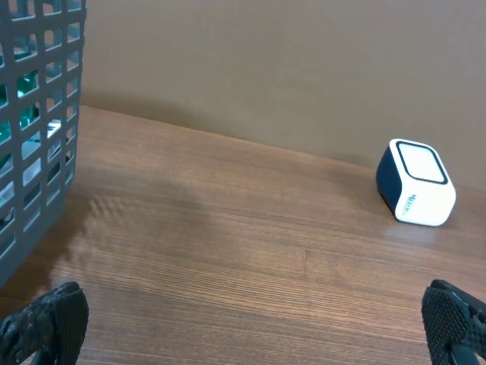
To be in line with the scanner, the fingertips should slide two hundred thirty-two millimetres right.
The scanner appears at a camera distance of four hundred seventy-five millimetres.
